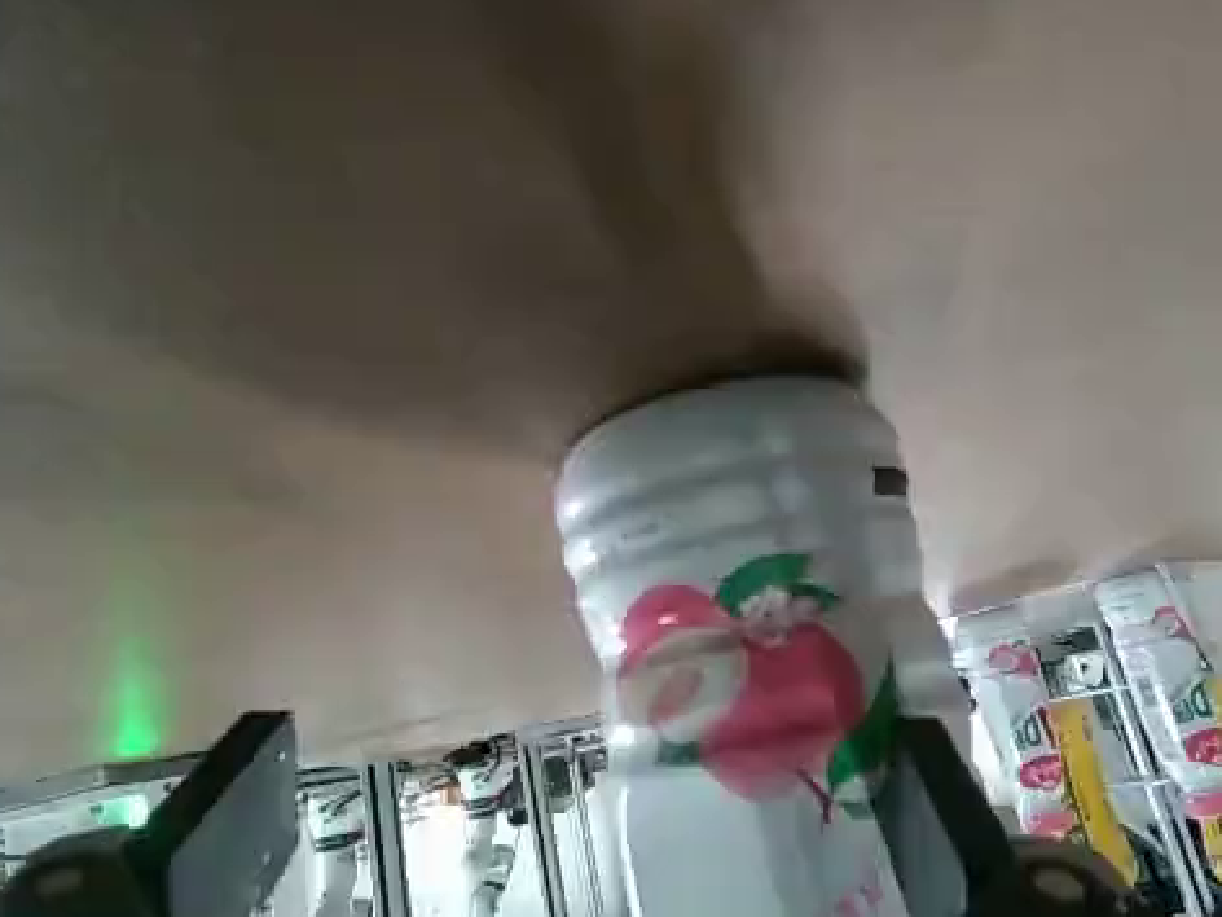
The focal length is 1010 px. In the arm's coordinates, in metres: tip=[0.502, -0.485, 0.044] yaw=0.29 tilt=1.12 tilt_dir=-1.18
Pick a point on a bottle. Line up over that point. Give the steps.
Bottle: at (752, 674)
Where the gripper would land: (541, 426)
Gap right in the image ≈ 0.025 m
Gap up in the image ≈ 0.006 m (measured in the arm's xy plane; from this camera angle, the point appears below the landing spot)
Image right, in the arm's axes = (cos(yaw), sin(yaw)) = (cos(0.29), sin(0.29)) = (0.958, 0.286)
Image up, in the arm's axes = (-sin(yaw), cos(yaw)) = (-0.286, 0.958)
Move = gap right × image right + gap up × image up = 0.025 × (0.958, 0.286) + 0.006 × (-0.286, 0.958) = (0.022, 0.013) m
Goal = tip + move = (0.502, -0.485) + (0.022, 0.013) = (0.524, -0.472) m
Length of the move = √(0.022² + 0.013²) = 0.026 m
Lined up before the move (within 0.02 m)? 0.026 ≥ 0.02, so no
